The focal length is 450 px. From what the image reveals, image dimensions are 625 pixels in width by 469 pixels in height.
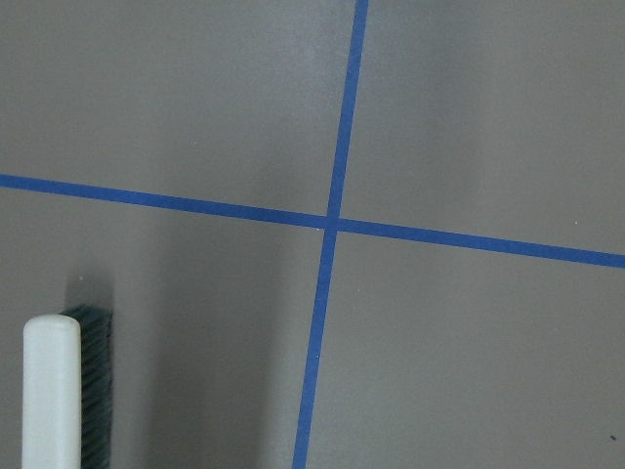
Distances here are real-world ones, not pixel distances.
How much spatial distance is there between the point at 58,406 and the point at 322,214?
22.4 cm

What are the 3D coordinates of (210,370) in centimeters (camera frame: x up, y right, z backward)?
(-10.6, -8.0, -34.8)

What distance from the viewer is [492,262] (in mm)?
345

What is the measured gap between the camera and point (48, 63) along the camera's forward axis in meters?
0.36

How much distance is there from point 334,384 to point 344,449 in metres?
0.05

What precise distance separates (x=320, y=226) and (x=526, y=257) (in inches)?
6.26

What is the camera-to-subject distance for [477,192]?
1.139 ft

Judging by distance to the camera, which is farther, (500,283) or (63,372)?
(500,283)

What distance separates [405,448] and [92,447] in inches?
9.39

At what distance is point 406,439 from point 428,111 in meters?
0.25

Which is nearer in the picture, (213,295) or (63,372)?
(63,372)

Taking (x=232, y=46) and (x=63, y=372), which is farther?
(x=232, y=46)

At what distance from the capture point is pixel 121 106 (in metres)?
0.36

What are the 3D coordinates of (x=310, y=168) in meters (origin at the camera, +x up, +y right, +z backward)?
(0.050, -0.003, -0.351)

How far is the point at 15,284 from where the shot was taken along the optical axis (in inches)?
13.93

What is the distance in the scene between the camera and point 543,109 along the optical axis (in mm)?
348

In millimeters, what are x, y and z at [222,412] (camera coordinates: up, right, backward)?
(-138, -70, -347)

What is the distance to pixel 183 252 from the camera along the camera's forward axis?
35.2 centimetres

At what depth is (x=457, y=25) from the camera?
0.35 meters

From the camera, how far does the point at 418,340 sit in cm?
34.5

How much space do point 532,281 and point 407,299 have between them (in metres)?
0.10
